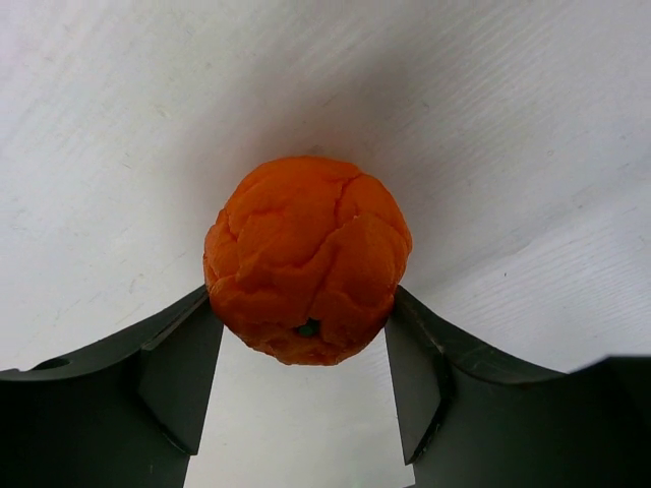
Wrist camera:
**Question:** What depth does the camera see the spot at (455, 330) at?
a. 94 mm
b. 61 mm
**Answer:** a

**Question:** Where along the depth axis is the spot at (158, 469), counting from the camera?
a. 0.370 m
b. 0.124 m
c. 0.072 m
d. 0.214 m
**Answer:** c

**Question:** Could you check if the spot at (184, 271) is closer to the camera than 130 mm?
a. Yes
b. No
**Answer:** b

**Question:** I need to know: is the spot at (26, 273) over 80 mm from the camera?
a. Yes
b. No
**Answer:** a

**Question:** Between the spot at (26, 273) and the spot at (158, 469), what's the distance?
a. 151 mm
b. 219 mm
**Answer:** a

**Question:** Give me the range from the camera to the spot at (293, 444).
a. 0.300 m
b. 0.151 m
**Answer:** a

